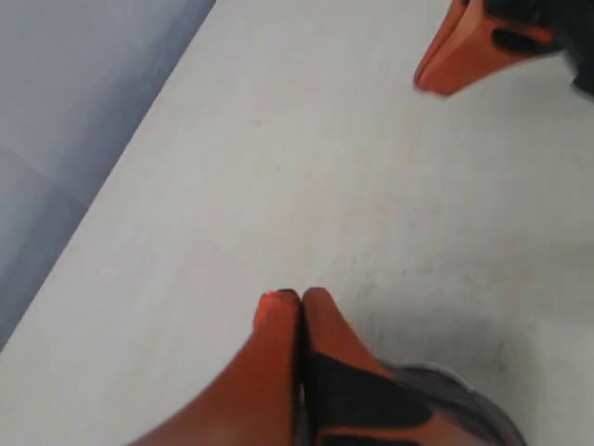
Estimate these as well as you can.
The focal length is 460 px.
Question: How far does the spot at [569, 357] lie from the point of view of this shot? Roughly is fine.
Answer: Somewhere near 13 inches.

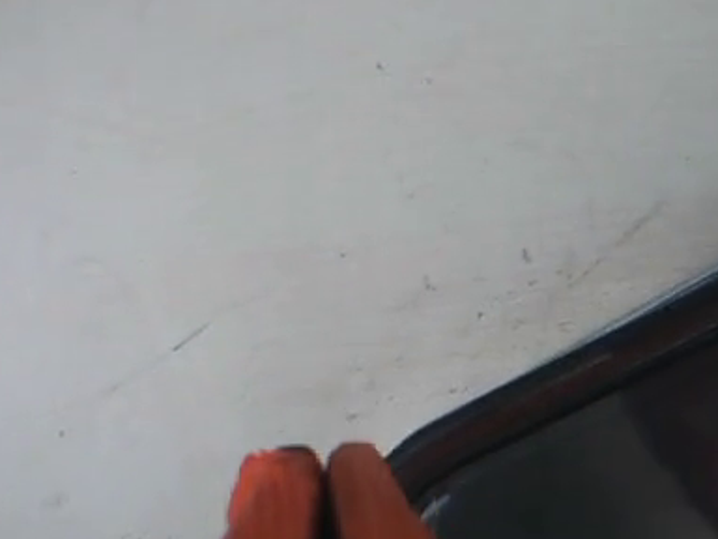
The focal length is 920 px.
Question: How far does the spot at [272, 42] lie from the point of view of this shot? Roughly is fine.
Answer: Somewhere near 10 inches.

